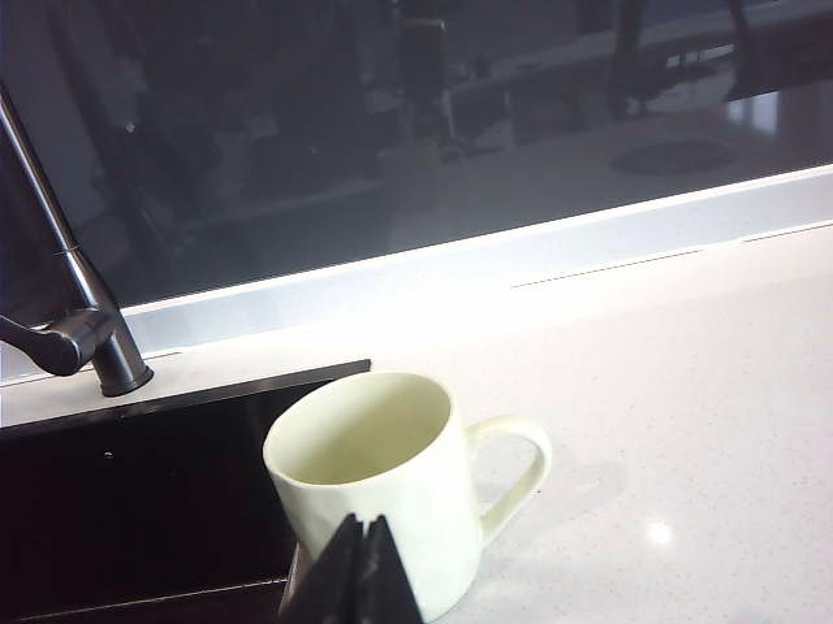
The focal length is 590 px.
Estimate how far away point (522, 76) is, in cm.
54.2
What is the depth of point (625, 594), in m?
0.261
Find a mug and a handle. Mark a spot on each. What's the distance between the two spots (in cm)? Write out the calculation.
Mug: at (374, 445), depth ≈ 30.9 cm
Handle: at (522, 428), depth ≈ 26.3 cm
Offset across the image ≈ 7.2 cm
Depth offset = 30.9 - 26.3 = 4.6 cm
Distance = sqrt(offset across the image^2 + depth offset^2) = sqrt(7.2^2 + 4.6^2) = 8.5 cm
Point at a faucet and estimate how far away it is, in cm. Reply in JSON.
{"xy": [94, 332], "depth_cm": 51.8}
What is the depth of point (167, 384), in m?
0.558
